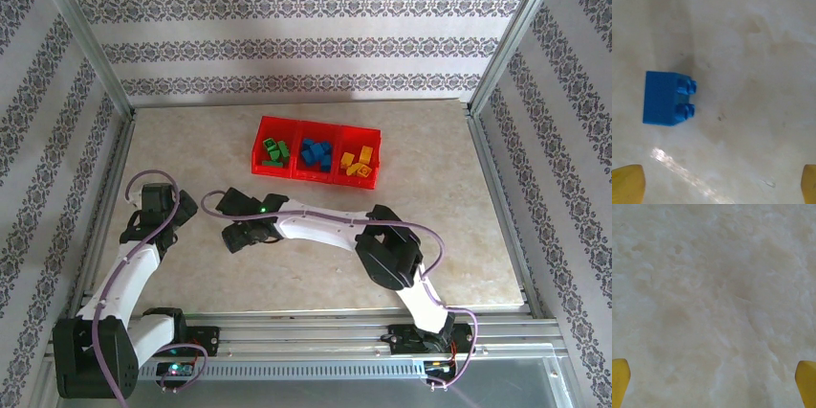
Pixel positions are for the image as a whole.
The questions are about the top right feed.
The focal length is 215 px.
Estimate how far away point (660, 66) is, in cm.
15.8
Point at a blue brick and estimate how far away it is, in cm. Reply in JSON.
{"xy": [667, 99], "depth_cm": 12.5}
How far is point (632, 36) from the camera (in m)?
0.16
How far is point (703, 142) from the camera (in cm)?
15.4
